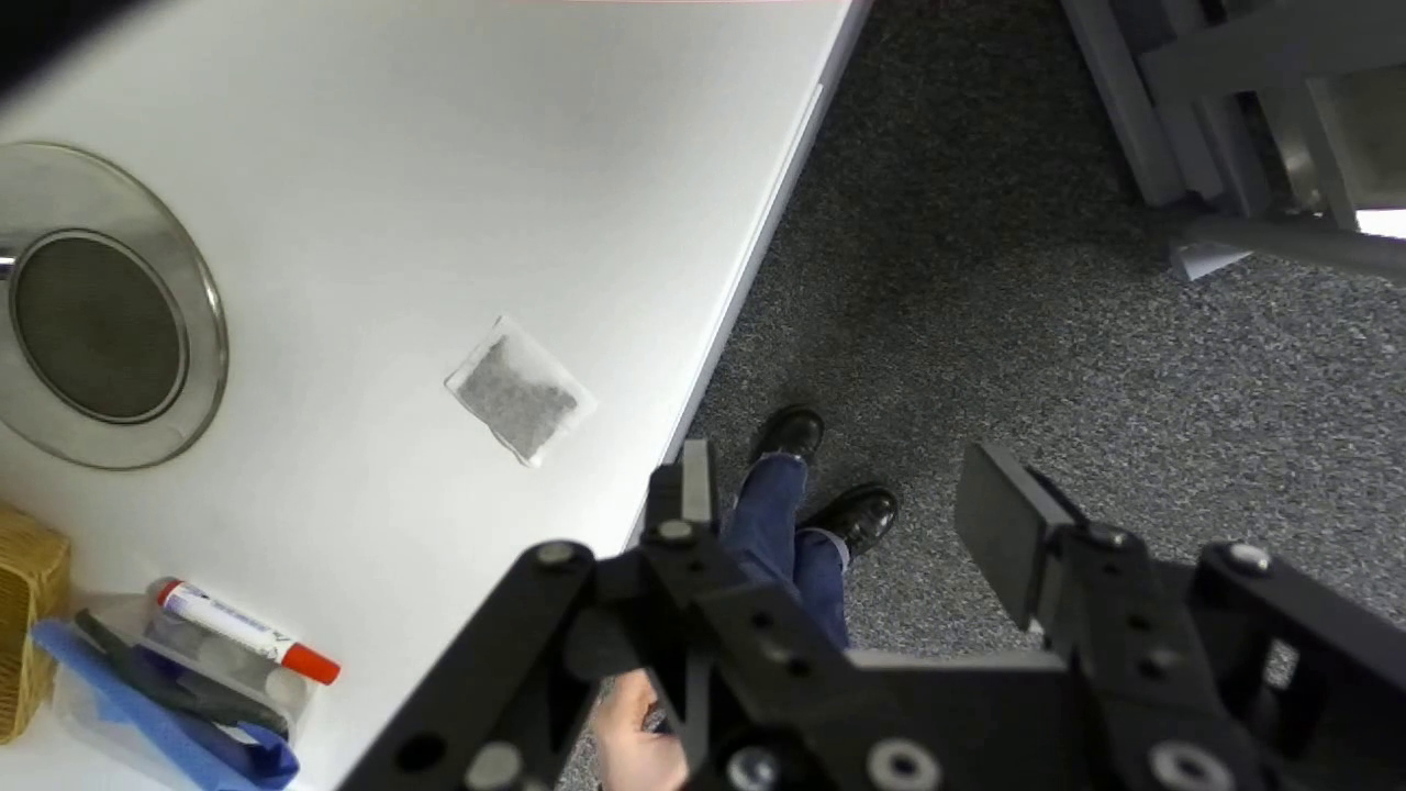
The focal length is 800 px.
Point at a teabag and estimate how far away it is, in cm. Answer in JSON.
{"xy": [519, 398], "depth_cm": 49.5}
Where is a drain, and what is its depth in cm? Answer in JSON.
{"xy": [99, 326], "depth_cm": 52.5}
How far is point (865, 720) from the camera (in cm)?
7.8
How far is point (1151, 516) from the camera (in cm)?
145.7
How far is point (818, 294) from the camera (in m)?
1.41
